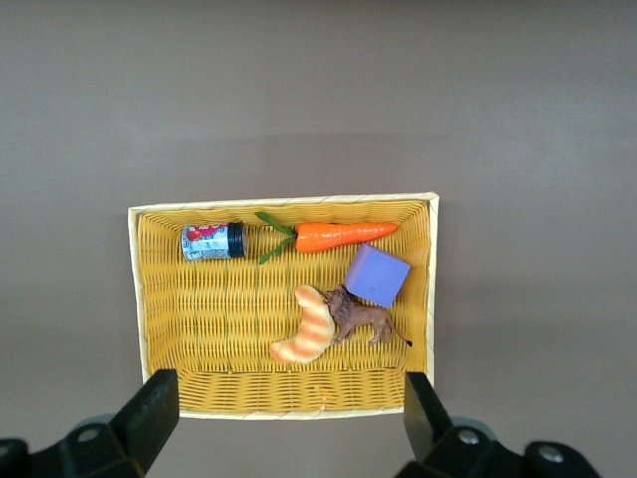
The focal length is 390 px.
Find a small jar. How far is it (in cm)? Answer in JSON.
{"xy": [214, 242], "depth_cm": 49.5}
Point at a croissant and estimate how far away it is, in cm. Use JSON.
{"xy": [307, 327], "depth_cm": 53.3}
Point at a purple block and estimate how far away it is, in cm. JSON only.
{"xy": [377, 276], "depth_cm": 49.0}
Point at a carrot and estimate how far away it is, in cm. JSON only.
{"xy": [343, 236], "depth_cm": 51.8}
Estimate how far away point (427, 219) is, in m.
0.492
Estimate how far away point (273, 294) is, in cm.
55.3
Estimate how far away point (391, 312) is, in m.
0.552
